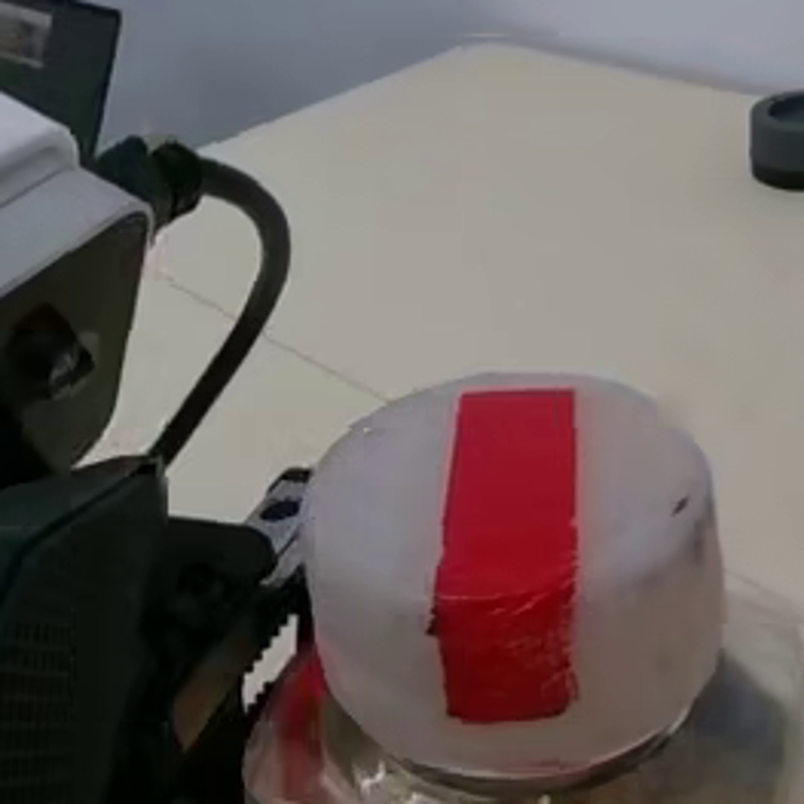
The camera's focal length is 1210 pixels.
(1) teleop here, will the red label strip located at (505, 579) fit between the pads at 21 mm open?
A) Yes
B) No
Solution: A
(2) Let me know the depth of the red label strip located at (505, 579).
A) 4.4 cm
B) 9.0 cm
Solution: B
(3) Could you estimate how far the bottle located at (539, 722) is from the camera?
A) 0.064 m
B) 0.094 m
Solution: B
